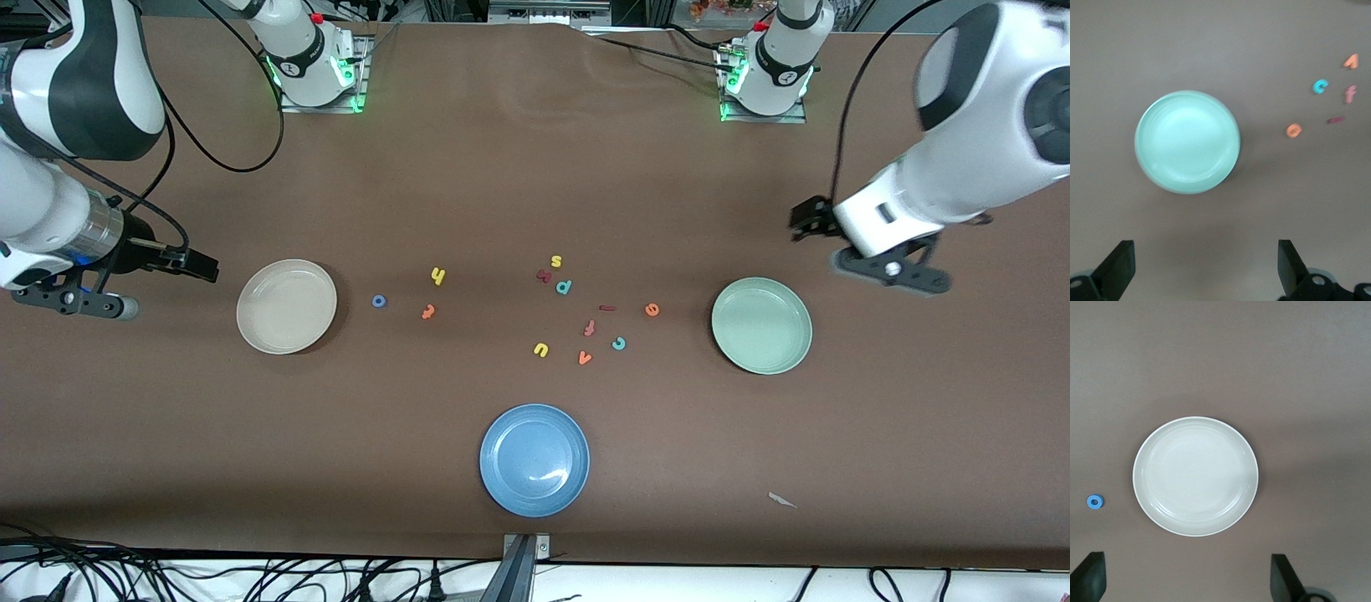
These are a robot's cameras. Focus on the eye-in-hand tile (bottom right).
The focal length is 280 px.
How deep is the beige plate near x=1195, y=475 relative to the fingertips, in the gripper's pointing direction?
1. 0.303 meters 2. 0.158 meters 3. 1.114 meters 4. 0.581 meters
1.
